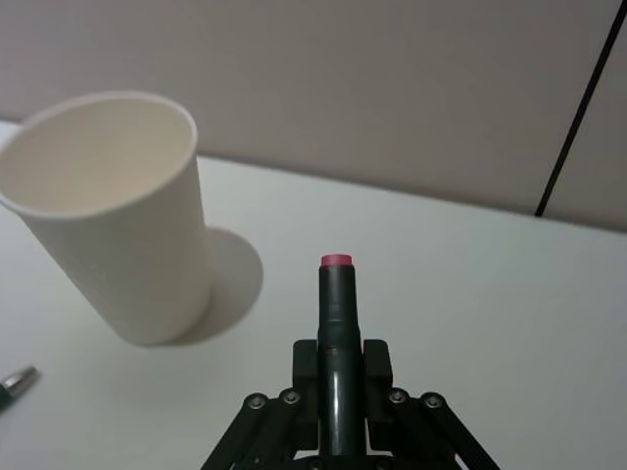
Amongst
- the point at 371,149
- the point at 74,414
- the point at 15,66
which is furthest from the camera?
the point at 15,66

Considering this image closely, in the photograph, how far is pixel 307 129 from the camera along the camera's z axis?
13.88 inches

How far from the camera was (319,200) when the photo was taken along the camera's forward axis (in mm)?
355

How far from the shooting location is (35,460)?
229 mm

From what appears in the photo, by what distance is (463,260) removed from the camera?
1.029 feet

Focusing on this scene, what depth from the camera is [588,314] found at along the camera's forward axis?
284 millimetres

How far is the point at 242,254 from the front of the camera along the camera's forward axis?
320mm

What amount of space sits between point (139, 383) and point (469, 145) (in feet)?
0.807

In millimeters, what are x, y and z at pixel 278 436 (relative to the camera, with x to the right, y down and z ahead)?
(-10, 57, 136)

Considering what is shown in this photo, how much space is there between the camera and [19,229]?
34.0cm

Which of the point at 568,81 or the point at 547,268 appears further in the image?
the point at 547,268

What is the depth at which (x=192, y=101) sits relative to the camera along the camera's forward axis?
0.368 metres

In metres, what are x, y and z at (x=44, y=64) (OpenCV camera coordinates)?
(-0.211, -0.134, 0.386)

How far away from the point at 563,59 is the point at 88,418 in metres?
0.313

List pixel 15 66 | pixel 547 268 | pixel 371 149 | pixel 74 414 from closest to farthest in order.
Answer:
pixel 74 414 → pixel 547 268 → pixel 371 149 → pixel 15 66

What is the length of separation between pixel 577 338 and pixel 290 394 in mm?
199

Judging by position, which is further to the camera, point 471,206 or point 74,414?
point 471,206

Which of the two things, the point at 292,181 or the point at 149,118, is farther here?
the point at 292,181

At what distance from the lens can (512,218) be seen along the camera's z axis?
34.0 cm

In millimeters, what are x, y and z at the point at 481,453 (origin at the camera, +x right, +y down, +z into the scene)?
(45, 59, 130)

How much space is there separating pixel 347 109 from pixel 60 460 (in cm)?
26.1

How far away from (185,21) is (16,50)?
0.163 m

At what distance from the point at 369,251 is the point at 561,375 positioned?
13.0 centimetres
